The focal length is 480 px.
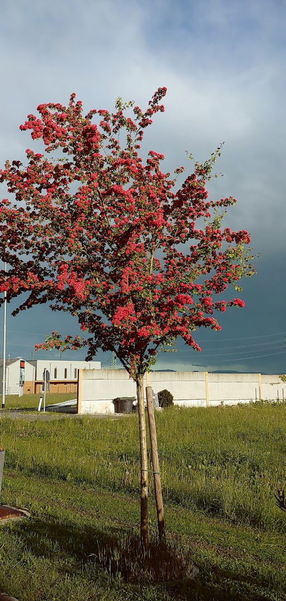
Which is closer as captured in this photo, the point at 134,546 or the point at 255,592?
the point at 255,592

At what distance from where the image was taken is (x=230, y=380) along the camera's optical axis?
3297 centimetres

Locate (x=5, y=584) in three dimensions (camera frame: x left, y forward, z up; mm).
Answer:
(1319, 4566, -2715)

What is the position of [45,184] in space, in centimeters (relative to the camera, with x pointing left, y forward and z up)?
(129, 633, 154)

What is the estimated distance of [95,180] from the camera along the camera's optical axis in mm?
5996

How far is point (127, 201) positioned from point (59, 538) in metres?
4.26

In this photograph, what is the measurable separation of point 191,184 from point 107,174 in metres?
1.10

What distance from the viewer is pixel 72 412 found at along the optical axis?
27406mm

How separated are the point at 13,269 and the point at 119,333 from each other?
1.78 m

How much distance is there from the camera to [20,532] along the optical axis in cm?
625

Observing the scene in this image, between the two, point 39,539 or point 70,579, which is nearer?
point 70,579

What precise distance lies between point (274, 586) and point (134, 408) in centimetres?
2129

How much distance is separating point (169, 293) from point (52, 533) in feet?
11.4

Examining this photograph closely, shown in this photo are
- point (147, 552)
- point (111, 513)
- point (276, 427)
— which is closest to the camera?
point (147, 552)

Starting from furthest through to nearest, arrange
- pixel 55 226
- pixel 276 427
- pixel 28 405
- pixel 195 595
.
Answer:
pixel 28 405 → pixel 276 427 → pixel 55 226 → pixel 195 595

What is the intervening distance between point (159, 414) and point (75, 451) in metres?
7.25

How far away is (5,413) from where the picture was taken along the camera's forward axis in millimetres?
22828

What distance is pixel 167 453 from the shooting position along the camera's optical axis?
38.3ft

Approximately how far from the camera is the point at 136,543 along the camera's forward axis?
547cm

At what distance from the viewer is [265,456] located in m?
11.2

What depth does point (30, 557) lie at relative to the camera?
5.21 meters

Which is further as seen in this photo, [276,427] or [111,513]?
[276,427]

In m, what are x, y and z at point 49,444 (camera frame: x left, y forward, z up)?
(2.71, 13.77, -4.17)
